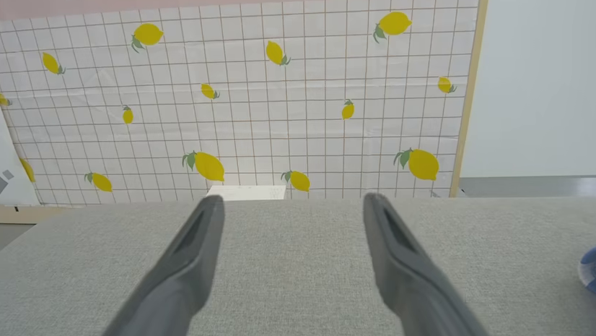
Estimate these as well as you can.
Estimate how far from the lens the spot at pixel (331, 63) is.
Around 88.0 centimeters
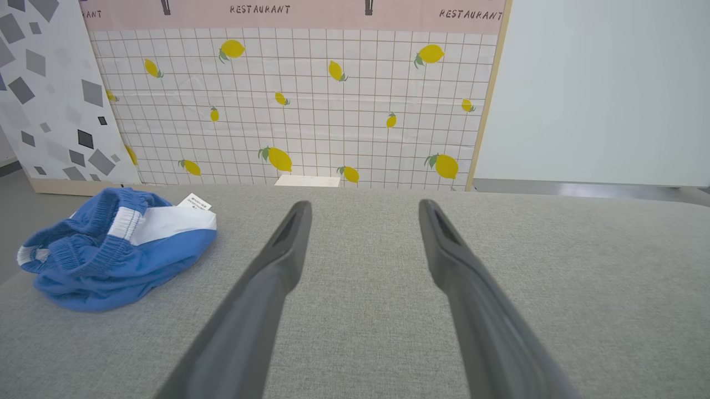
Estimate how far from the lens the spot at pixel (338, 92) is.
Around 85.8 centimeters
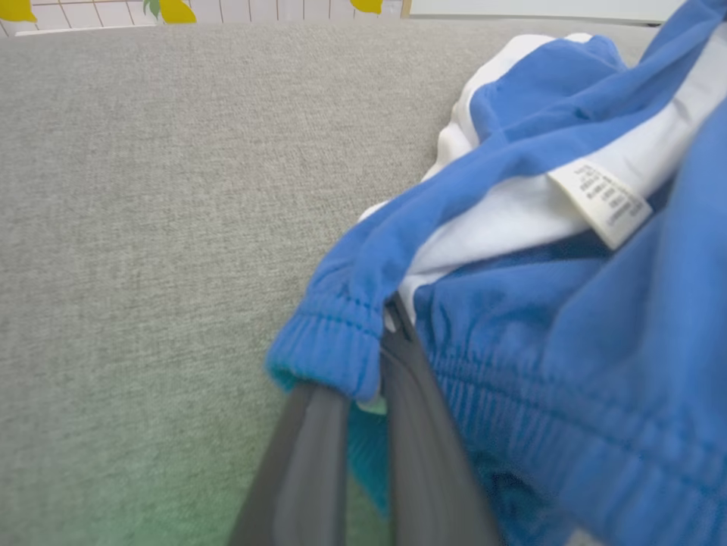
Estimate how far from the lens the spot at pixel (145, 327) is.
Around 10.1 centimeters
